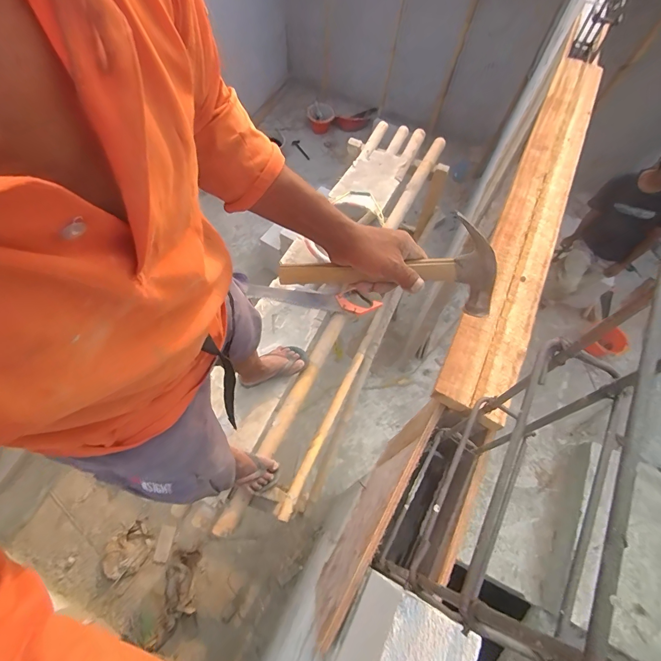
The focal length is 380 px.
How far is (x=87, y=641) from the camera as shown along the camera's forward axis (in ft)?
0.773

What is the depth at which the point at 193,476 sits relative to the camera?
2.048 ft

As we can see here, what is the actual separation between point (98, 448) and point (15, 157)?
34.7 cm

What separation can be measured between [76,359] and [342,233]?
0.991ft

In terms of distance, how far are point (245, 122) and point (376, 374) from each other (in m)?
2.542

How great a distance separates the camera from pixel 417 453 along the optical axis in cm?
56.3

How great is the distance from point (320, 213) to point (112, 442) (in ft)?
1.123

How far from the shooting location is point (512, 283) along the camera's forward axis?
0.660 metres

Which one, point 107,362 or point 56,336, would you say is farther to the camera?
point 107,362

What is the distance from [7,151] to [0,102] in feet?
0.053

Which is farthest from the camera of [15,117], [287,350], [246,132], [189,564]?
[189,564]

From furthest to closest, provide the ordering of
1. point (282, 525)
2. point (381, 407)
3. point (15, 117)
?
point (381, 407), point (282, 525), point (15, 117)

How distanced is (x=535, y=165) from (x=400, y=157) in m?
1.063

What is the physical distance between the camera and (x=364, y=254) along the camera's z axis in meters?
0.433

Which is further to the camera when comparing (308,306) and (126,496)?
(126,496)

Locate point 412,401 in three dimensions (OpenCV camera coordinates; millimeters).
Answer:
(567, 491, 2606)

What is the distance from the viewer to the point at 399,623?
326 mm

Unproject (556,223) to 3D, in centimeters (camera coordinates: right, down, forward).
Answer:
(44.1, -20.9, 73.4)

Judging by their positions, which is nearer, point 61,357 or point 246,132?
point 61,357

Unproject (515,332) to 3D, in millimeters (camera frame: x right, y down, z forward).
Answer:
(305, 3, 619)

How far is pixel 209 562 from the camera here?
216.8cm

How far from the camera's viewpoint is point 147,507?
235.7 centimetres

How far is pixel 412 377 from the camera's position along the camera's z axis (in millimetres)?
2836
